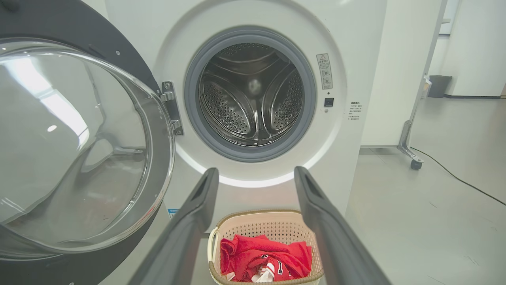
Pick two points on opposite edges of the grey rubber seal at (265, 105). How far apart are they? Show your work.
Real size ≈ 30.9 cm
Edges: (195, 55), (304, 133)
Size in pixels = √((304 - 195)² + (133 - 55)²) = 134 px
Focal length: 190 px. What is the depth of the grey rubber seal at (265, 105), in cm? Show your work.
Distance from the camera = focal length · real size / size in pixels = 190 · 30.9 / 134 = 43.8 cm
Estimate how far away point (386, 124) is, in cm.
109.8
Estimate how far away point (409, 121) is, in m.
1.05
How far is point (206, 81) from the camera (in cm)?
48.0
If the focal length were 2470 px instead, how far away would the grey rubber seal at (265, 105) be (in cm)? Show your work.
Distance from the camera = focal length · real size / size in pixels = 2470 · 30.9 / 134 = 569.6 cm
